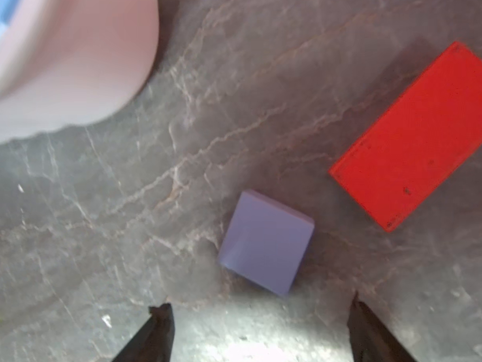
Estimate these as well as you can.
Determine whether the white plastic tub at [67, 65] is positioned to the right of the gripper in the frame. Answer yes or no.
No.
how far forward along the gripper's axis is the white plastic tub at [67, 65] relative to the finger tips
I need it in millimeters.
20 mm forward.
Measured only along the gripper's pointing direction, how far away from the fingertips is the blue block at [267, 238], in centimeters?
About 1.8 cm along the axis.
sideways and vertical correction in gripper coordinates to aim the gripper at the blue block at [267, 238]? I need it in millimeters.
The gripper should go 3 mm right and 20 mm up.
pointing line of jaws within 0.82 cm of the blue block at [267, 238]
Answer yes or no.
No.
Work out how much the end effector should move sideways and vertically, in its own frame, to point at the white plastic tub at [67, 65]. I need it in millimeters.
You'd move 57 mm left and 79 mm up.
